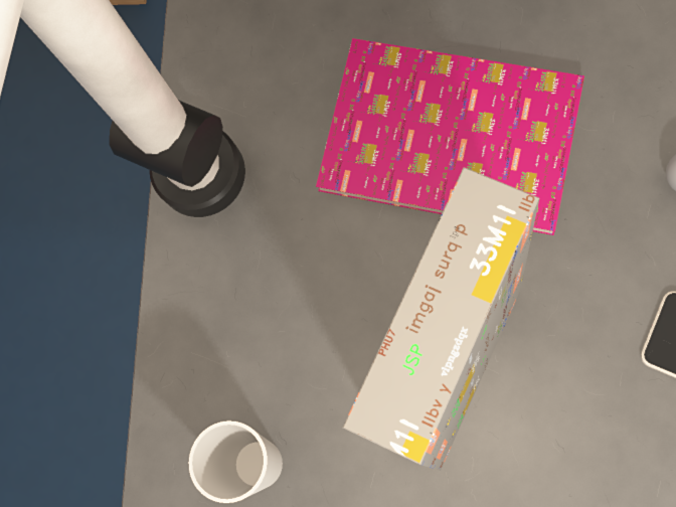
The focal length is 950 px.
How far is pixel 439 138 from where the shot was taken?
95.4 centimetres

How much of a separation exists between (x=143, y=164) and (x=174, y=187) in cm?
8.8

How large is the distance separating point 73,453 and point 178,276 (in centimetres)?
105.0

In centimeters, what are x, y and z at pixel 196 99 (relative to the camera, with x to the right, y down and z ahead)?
(-15.0, -16.5, 102.0)

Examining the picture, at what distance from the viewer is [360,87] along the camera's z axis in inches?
38.55

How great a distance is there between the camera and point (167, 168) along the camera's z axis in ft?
2.822

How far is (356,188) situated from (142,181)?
44.89 inches

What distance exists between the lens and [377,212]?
962 millimetres

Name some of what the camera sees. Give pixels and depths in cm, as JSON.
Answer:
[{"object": "box", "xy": [448, 322], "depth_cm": 60.8}, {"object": "book", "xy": [447, 128], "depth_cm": 95.5}]

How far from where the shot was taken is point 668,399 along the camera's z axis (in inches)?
34.57

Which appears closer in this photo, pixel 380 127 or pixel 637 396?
pixel 637 396

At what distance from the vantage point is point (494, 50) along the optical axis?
98.5 centimetres

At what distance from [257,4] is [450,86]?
0.775ft

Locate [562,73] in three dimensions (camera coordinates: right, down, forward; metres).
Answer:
(0.227, -0.181, 0.951)

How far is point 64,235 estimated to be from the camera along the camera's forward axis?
78.89 inches

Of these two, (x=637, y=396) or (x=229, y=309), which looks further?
(x=229, y=309)

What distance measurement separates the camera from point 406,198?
94.4cm
